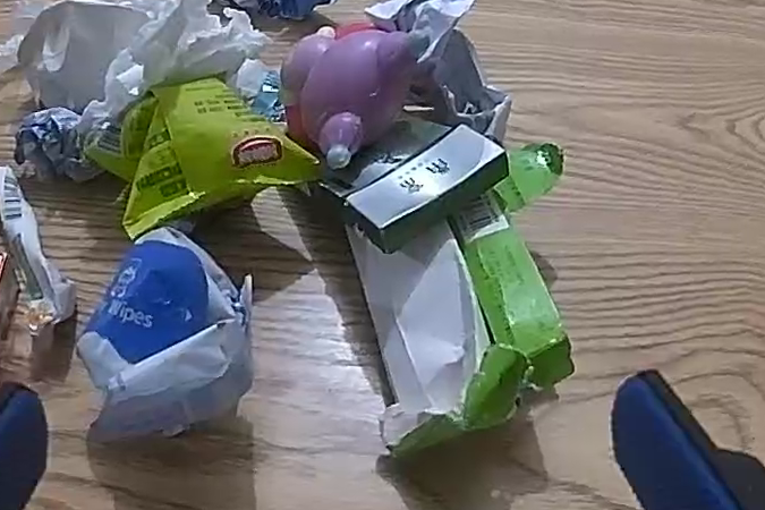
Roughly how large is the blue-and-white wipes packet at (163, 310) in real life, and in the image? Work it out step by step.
Real size ≈ 6.4 cm
Endpoints: (163, 229), (163, 433)
Size in pixels = 433 − 229 = 204 px
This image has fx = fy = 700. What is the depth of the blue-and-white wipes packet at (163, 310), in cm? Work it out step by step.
Depth = focal length × real size / size in pixels = 700 × 6.4 / 204 = 22.0 cm
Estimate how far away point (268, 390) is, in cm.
24.5
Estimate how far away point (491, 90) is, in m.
0.307
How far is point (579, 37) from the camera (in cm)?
39.7
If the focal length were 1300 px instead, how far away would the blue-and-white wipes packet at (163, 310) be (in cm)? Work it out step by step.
Depth = focal length × real size / size in pixels = 1300 × 6.4 / 204 = 40.8 cm
